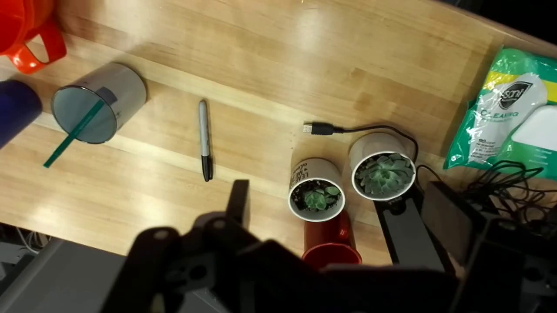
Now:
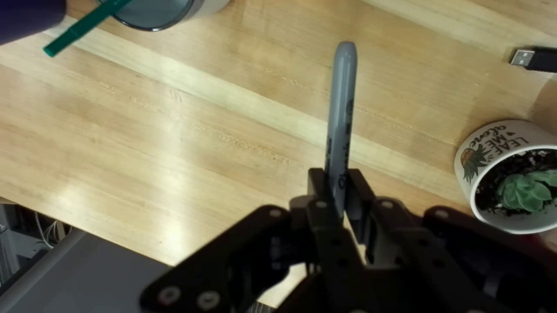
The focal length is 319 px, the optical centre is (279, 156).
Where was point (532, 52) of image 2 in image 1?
[311, 126]
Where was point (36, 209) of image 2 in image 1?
[29, 229]
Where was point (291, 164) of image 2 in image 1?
[200, 188]
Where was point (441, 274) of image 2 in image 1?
on the gripper
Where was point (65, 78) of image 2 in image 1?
[45, 146]
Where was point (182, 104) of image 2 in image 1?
[125, 158]
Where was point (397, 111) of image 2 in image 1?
[253, 156]
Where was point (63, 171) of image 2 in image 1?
[49, 203]
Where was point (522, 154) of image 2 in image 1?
[310, 181]
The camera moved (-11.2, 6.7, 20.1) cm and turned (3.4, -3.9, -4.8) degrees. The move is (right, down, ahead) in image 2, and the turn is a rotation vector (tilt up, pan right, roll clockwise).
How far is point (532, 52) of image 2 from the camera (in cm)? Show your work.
Match in image 1: (311, 126)
Lens distortion: small
With the camera's turn undone = (311, 126) rotated by (-3.4, 3.9, 4.8) degrees = (335, 149)
Parallax in x = 335 - 532 = -197 px
Pixels from centre = 335 - 279 = 56 px
Depth = (focal length * move right - pixels from centre * move ahead) / parallax = (319 * (-11.2) - 56 * 20.1) / (-197) = (-3572.8 - 1125.6) / (-197) = -4698.4 / (-197) = 23.8 cm
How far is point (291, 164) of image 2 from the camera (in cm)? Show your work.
Match in image 1: (200, 188)
Lens distortion: small
With the camera's turn undone = (200, 188) rotated by (-3.4, 3.9, 4.8) degrees = (219, 201)
Parallax in x = 219 - 291 = -72 px
Pixels from centre = 219 - 279 = -60 px
Depth = (focal length * move right - pixels from centre * move ahead) / parallax = (319 * (-11.2) - (-60) * 20.1) / (-72) = (-3572.8 - (-1206)) / (-72) = -2366.8 / (-72) = 32.9 cm
